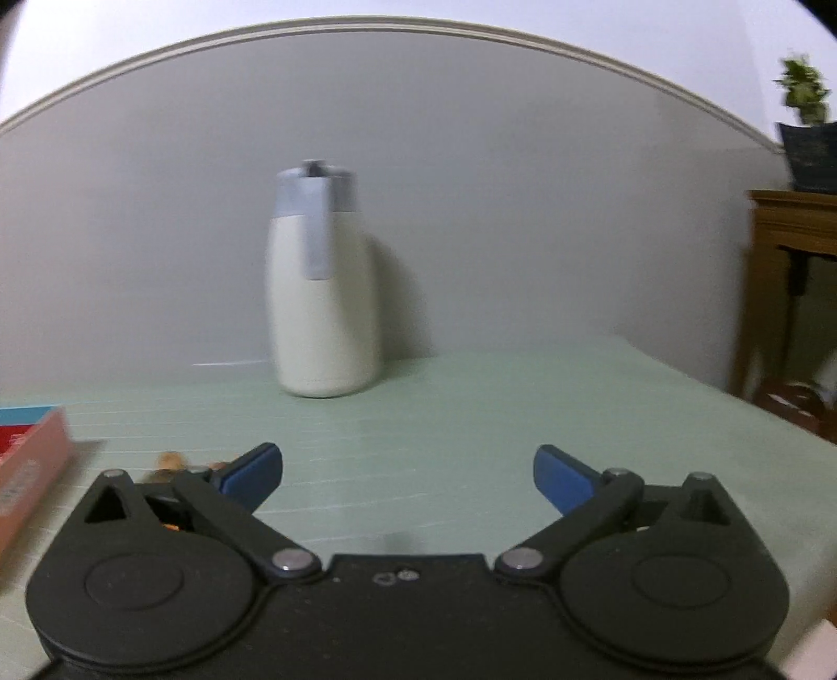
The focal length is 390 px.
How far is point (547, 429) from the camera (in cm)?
35.2
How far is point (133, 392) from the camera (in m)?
0.469
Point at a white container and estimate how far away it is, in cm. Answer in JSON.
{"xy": [327, 296], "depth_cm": 40.9}
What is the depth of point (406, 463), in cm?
31.5
